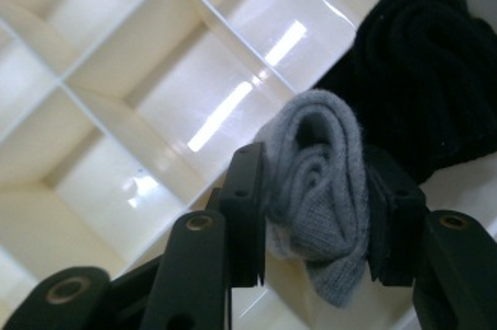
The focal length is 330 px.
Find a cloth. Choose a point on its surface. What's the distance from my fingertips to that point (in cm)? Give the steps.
Where the fingertips would meet: pixel (305, 170), depth ~ 11.4 cm
Cloth: pixel (443, 96), depth ~ 9.5 cm
Forward = object depth - fingertip depth = 9.5 - 11.4 = -1.9 cm
Right of the fingertips ~ 3.8 cm
Down from the fingertips ~ -2.3 cm
Distance = sqrt(forward**2 + right**2 + down**2) = sqrt((-1.9)**2 + 3.8**2 + (-2.3)**2) = 4.8 cm
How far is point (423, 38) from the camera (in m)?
0.094
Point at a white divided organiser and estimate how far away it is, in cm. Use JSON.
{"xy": [134, 65], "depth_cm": 14.4}
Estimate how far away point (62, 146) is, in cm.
15.0
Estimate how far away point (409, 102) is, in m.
0.102
